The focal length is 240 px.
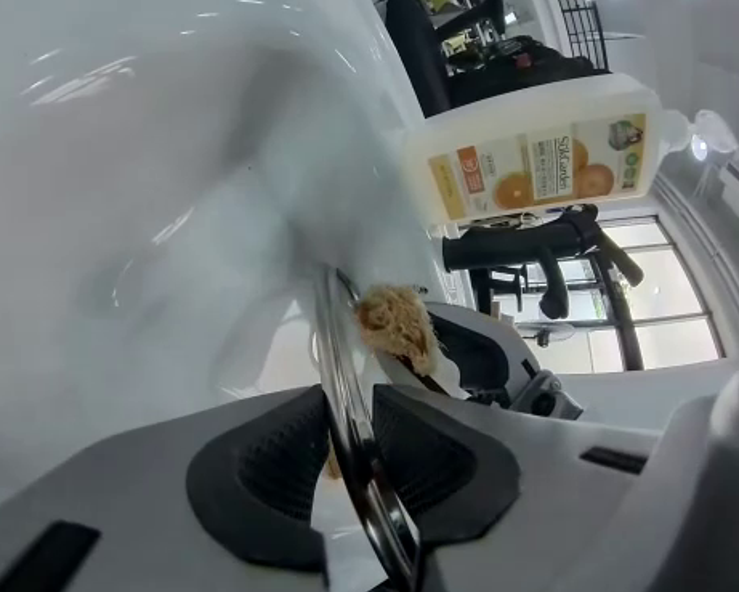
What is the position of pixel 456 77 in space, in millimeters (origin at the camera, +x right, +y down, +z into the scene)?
(338, -788, 661)

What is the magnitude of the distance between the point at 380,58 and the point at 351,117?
0.083 metres

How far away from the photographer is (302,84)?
11.5cm

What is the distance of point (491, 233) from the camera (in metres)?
0.262

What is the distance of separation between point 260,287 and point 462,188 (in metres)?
0.187

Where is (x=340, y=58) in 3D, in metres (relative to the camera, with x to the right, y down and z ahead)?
(-0.017, -0.158, 0.116)

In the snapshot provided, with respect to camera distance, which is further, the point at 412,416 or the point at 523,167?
the point at 523,167

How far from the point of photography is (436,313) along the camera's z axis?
7.11 inches

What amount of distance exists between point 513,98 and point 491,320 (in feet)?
0.557

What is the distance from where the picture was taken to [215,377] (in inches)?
6.00

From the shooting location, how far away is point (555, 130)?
126mm

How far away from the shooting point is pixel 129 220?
0.087m

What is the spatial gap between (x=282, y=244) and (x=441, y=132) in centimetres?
15.9

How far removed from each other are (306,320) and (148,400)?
5.63 inches

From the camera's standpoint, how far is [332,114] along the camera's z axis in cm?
14.1

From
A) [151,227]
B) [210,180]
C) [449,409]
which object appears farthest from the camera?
[210,180]

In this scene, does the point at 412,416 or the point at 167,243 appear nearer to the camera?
the point at 412,416

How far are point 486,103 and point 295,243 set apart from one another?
0.195 m

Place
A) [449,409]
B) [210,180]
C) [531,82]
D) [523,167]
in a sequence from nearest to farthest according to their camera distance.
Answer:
[449,409]
[210,180]
[523,167]
[531,82]

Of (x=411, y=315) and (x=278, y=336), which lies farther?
(x=278, y=336)

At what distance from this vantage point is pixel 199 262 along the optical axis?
5.35 inches

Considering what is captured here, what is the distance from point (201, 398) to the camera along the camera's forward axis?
14.2cm

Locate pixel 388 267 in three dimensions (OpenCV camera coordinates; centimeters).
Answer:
(2.0, -3.0, 25.0)
